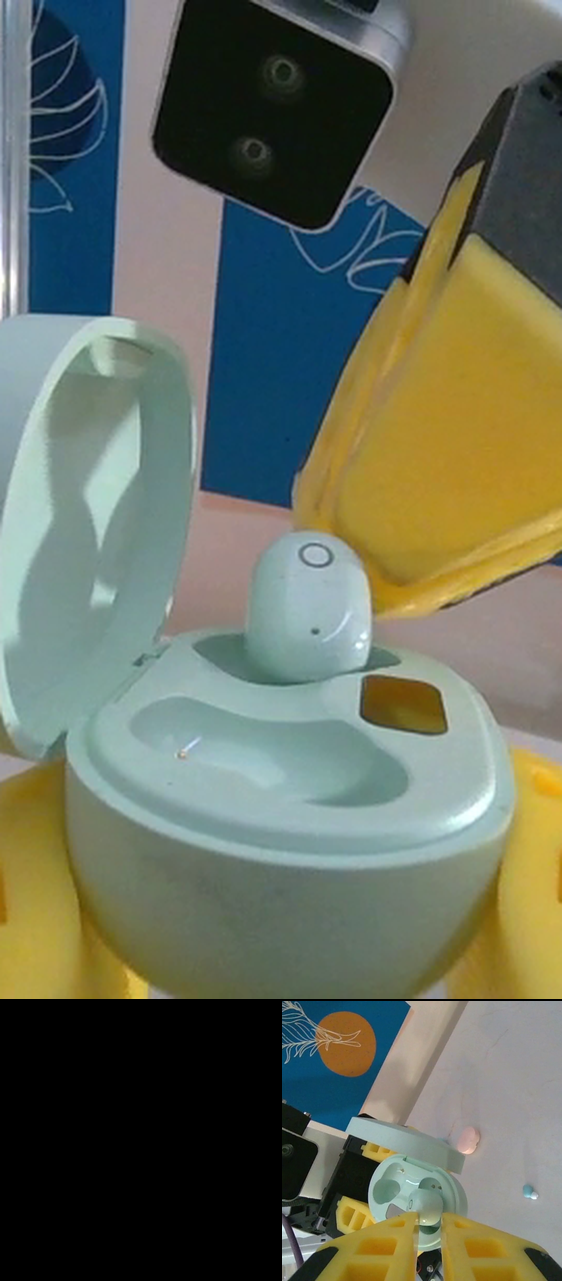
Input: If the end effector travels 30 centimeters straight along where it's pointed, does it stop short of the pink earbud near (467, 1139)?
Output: yep
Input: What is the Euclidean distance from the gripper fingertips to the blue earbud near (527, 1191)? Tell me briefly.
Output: The fingertips are 33.5 centimeters from the blue earbud near (527, 1191).
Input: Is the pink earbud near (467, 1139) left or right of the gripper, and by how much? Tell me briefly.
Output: Just about 8.4 centimeters to the right.
